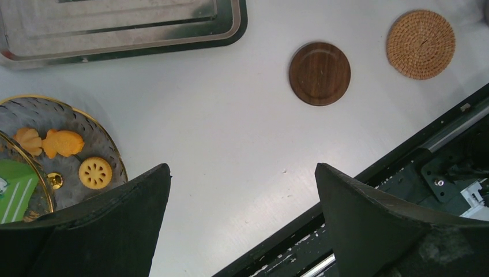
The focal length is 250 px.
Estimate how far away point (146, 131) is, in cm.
35.5
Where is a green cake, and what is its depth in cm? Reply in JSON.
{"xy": [19, 179], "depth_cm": 21.7}
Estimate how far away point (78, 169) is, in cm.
35.1
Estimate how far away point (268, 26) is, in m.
0.350
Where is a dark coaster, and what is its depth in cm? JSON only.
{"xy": [320, 73], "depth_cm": 35.4}
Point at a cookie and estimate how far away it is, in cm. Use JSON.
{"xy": [96, 169], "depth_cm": 34.4}
